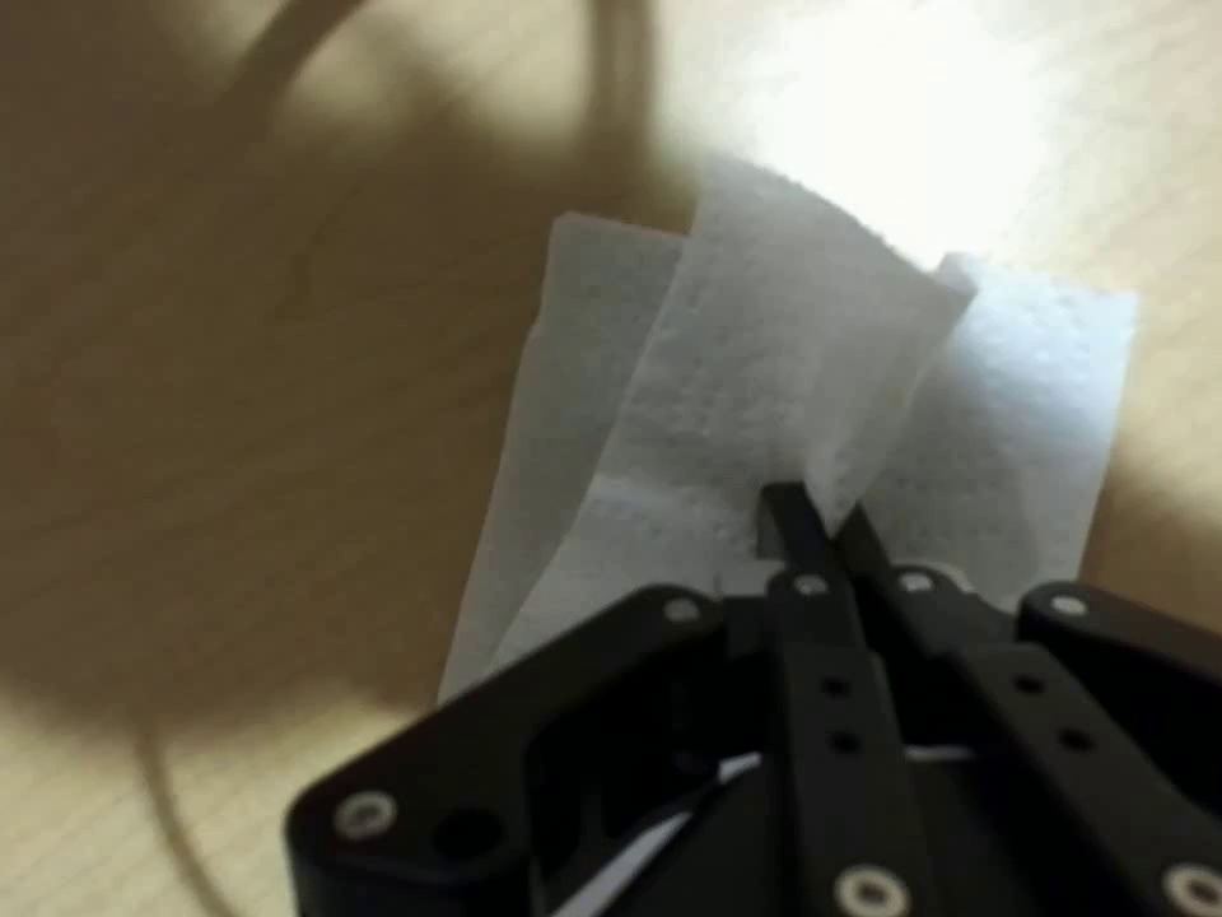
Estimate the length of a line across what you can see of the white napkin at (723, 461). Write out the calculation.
Real span ≈ 11.1 cm
Endpoints: (511, 410), (1081, 548)
Span in the image = √((1081 − 511)² + (548 − 410)²) = 586 px
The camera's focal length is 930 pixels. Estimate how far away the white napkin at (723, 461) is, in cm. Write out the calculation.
Depth = focal length × real span / span in the image = 930 × 11.1 / 586 = 17.6 cm
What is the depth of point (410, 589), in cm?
19.6
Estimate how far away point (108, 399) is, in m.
0.207
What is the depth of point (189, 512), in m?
0.205
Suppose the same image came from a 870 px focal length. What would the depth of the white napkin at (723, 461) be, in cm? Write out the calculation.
Depth = focal length × real span / span in the image = 870 × 11.1 / 586 = 16.5 cm
